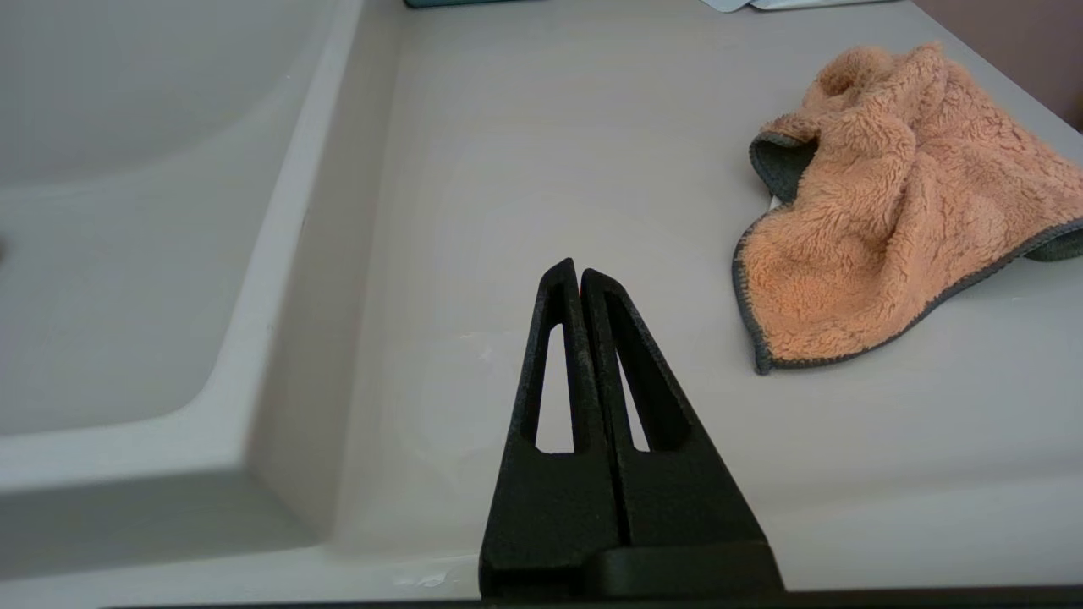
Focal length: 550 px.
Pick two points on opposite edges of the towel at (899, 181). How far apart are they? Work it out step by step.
Real size ~ 14.2 cm
Edge pixels: (733, 258), (1021, 126)
Size in the image = sqrt((1021 - 733)**2 + (258 - 126)**2) = 317 px
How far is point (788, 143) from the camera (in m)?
0.250
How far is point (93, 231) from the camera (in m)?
0.347
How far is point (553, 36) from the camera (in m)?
0.366
